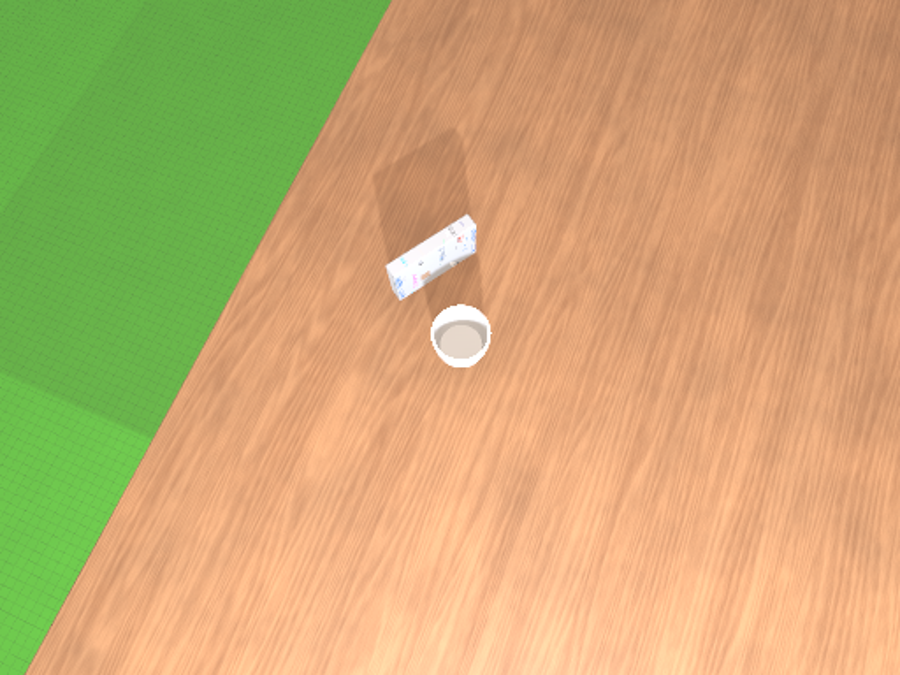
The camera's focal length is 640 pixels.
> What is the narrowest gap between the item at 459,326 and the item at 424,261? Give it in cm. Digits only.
4.1
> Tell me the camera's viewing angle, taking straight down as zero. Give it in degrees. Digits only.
17
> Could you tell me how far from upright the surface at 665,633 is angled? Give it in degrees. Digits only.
90
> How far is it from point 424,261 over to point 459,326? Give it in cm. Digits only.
6.5
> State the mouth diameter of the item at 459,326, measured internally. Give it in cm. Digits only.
4.3
